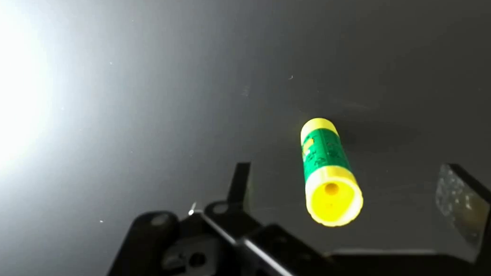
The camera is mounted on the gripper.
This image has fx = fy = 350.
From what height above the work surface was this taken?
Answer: Around 0.282 metres
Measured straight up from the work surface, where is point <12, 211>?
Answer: Around 0.000 metres
